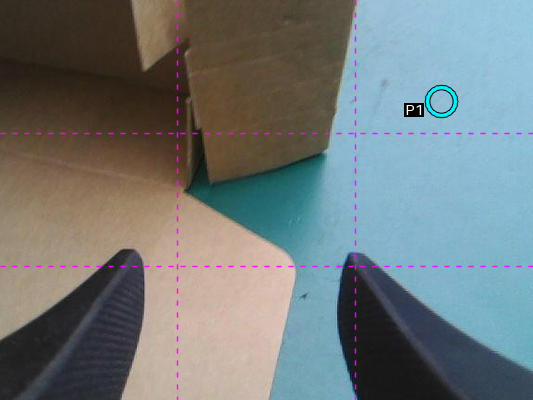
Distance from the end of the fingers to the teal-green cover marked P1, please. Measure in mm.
336 mm
